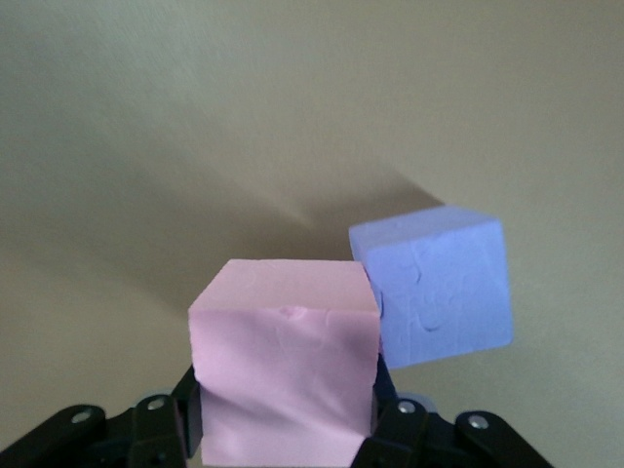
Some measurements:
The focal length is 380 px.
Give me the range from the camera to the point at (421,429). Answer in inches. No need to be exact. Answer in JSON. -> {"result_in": 4}
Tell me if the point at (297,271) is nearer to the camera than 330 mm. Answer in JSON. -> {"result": true}
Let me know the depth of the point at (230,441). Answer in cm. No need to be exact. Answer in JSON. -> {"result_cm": 13}
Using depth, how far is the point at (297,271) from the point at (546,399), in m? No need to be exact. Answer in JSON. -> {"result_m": 0.20}
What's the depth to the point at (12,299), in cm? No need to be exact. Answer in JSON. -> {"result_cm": 22}
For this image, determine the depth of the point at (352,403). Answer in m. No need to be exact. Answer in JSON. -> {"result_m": 0.12}
